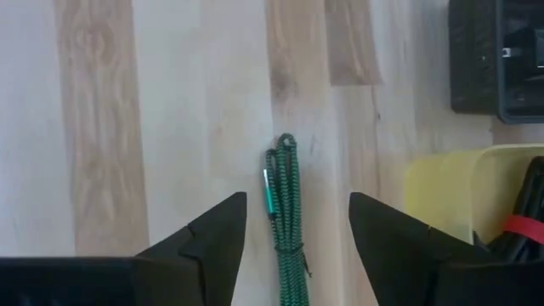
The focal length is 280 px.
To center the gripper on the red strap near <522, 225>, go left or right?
Right.

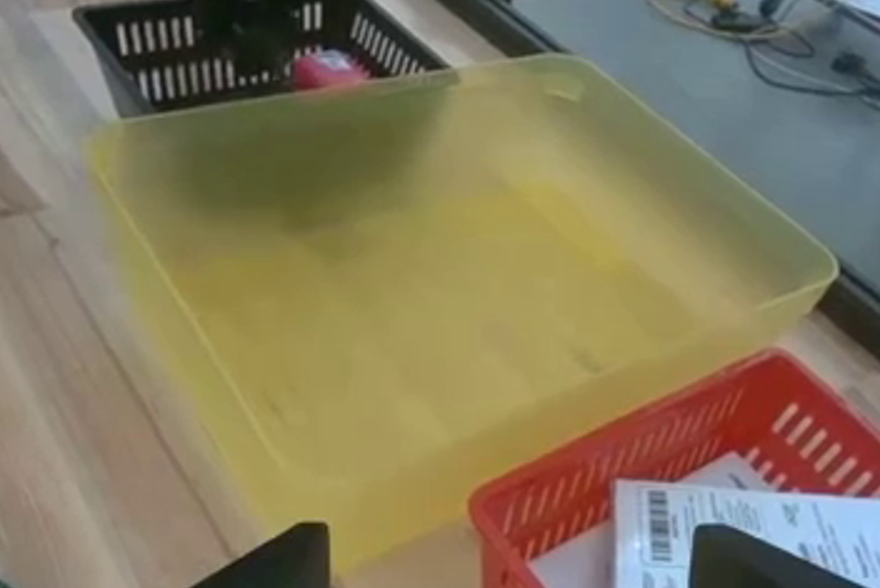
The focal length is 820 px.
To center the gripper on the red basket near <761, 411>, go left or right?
Right.

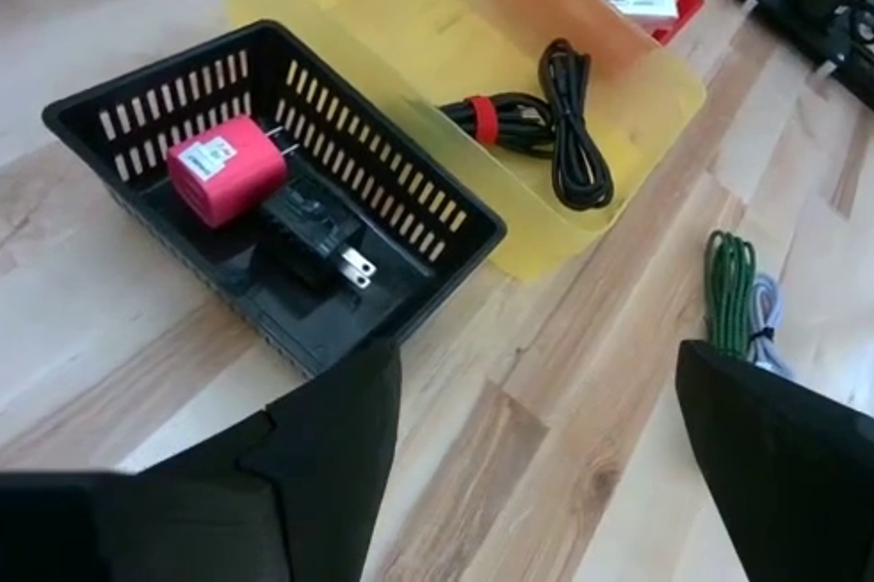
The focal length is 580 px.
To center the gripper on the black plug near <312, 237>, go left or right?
Left.

